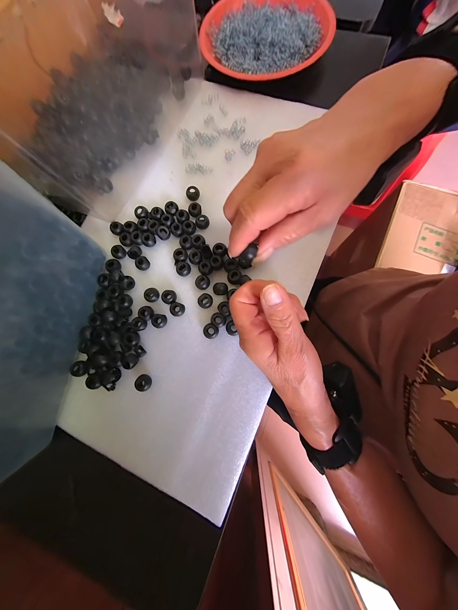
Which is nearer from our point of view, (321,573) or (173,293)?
(173,293)

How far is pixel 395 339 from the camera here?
0.267 metres

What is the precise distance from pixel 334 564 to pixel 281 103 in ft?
6.275

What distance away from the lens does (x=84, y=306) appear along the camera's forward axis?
9.94 inches

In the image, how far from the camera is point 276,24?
0.331 m

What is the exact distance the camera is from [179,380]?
251 mm

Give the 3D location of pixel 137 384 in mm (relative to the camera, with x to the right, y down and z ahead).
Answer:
(-116, 101, 247)

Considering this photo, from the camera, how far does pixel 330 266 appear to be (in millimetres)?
842

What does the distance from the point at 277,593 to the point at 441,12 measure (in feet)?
4.923

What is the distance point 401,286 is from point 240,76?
444 millimetres

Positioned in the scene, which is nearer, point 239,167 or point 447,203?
point 239,167

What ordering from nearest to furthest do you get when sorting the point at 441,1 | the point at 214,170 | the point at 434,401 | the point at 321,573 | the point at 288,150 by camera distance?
the point at 288,150 < the point at 434,401 < the point at 214,170 < the point at 441,1 < the point at 321,573

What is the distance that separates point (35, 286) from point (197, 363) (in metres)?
0.180

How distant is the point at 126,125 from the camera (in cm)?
31.0

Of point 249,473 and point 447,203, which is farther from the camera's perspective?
point 249,473

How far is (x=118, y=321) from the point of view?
25.9 cm

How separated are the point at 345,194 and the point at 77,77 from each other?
1.558 ft

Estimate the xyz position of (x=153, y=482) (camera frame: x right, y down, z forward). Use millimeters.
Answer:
(-100, 236, 260)

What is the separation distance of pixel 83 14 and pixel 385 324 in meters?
0.720

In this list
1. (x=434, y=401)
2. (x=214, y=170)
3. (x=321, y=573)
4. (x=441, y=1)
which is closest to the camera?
(x=434, y=401)

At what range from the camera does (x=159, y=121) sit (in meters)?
0.318

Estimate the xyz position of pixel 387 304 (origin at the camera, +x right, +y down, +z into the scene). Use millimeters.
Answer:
(249, -1, 307)

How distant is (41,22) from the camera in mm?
371
